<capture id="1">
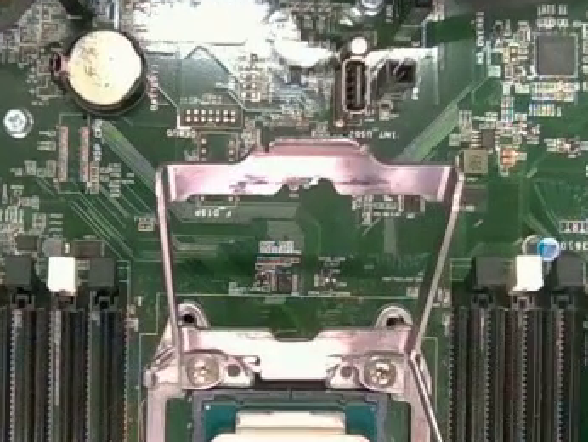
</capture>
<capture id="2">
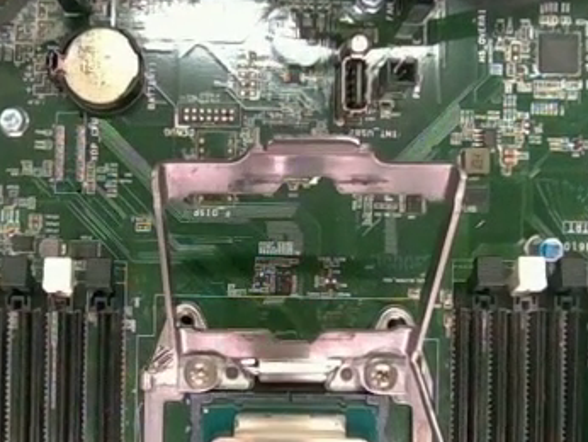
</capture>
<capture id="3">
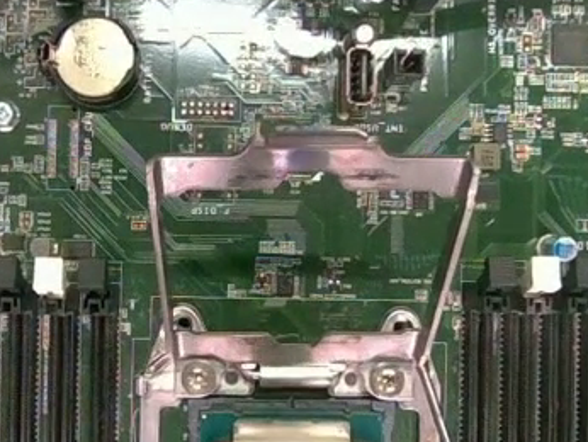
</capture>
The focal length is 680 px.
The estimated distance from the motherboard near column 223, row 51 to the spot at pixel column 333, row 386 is 90 millimetres.
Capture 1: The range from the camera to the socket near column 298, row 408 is 176 millimetres.
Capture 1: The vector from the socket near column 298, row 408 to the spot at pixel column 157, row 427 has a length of 38 millimetres.
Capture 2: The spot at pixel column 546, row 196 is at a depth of 187 millimetres.
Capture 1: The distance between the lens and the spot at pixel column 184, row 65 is 184 millimetres.
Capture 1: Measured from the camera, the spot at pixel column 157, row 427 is 176 millimetres away.
